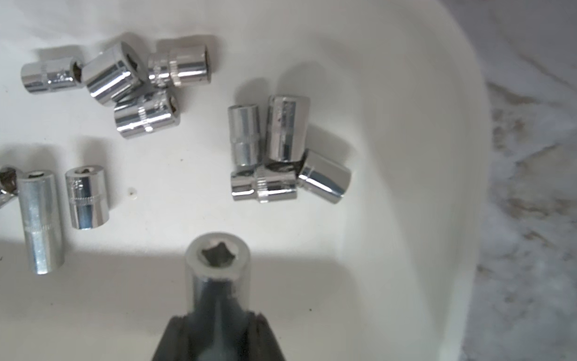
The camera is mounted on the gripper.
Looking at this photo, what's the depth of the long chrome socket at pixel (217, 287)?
Approximately 76 mm
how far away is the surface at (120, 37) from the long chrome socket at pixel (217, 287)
Approximately 111 mm
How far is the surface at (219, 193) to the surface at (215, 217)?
Approximately 13 mm
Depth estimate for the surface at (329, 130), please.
Approximately 150 mm
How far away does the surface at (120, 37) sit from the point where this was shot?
Approximately 123 mm
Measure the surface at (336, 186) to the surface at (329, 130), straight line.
Approximately 24 mm
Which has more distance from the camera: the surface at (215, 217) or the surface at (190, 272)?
The surface at (215, 217)
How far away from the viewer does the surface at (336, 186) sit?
Approximately 144 mm
